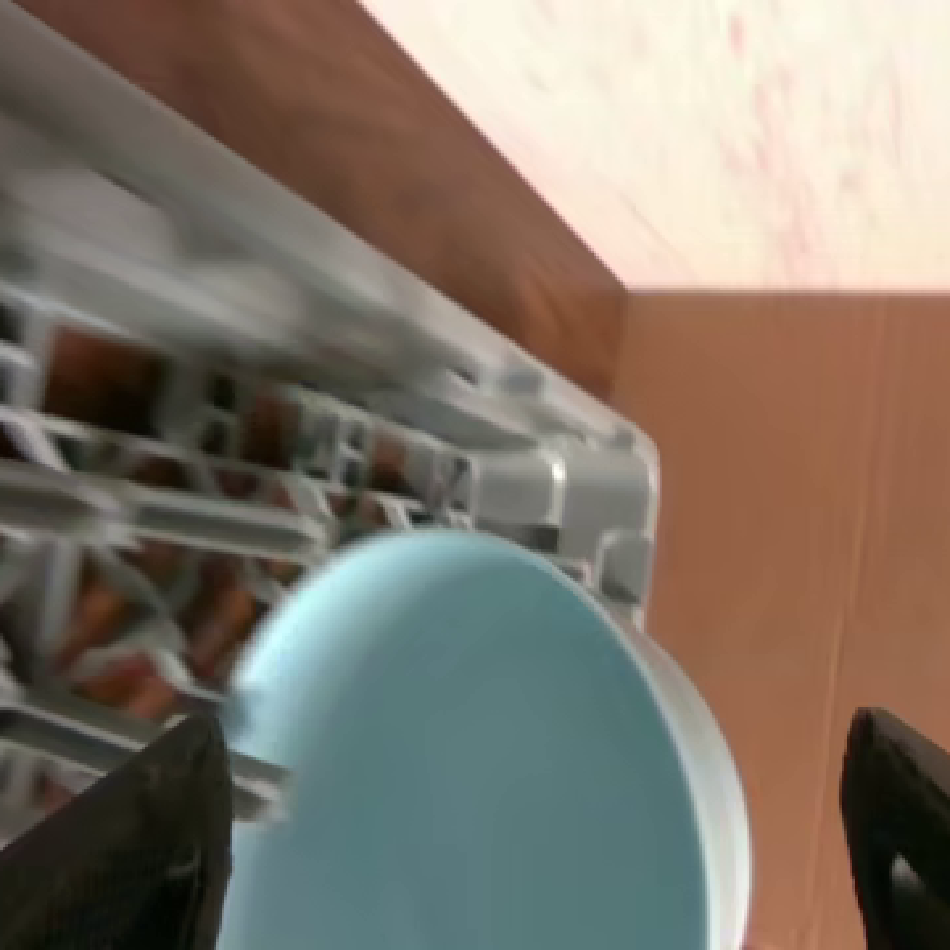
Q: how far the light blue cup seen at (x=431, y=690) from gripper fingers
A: It measures 10.3 centimetres.
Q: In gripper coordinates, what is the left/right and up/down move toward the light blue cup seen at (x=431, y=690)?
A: You'd move 2.6 centimetres to the left and 5.5 centimetres down.
